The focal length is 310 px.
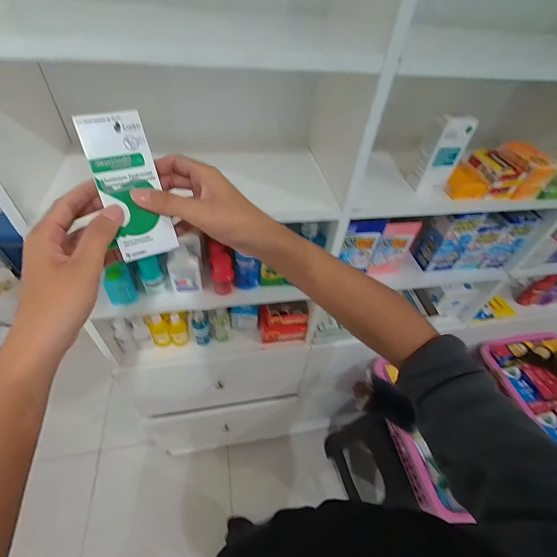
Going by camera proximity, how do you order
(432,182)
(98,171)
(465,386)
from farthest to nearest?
(432,182) → (465,386) → (98,171)

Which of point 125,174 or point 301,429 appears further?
point 301,429

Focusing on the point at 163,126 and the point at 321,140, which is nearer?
the point at 321,140

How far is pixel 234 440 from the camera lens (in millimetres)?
1243

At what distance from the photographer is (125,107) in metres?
0.71

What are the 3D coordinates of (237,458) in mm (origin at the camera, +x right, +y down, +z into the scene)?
(-162, 712, 1224)

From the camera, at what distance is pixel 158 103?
2.354 ft

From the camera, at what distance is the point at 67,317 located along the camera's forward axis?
0.22 metres

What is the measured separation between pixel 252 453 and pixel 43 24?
1.43m

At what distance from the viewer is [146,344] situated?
0.77 m

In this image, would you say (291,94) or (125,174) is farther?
(291,94)

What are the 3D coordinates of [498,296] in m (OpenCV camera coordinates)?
(0.679, 0.055, 0.955)

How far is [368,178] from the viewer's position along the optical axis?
0.49m

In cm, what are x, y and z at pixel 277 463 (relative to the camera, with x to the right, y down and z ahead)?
(-0.6, 74.8, 125.1)

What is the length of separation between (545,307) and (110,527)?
1690mm

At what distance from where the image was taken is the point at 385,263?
0.71m

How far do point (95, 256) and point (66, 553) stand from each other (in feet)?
4.36

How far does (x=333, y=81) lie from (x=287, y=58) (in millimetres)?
153

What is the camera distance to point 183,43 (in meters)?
0.70

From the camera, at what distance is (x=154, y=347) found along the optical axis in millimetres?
778

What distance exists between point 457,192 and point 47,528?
1.56m

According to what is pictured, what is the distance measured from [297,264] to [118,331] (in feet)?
1.99

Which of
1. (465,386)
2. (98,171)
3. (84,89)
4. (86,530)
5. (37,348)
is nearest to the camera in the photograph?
(37,348)
